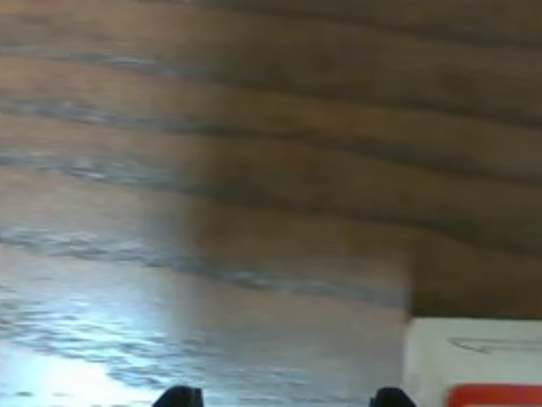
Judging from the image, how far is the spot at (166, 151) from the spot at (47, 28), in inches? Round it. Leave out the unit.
1
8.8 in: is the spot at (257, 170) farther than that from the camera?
no
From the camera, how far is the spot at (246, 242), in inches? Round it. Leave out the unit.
5
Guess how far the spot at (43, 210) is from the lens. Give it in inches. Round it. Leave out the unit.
5
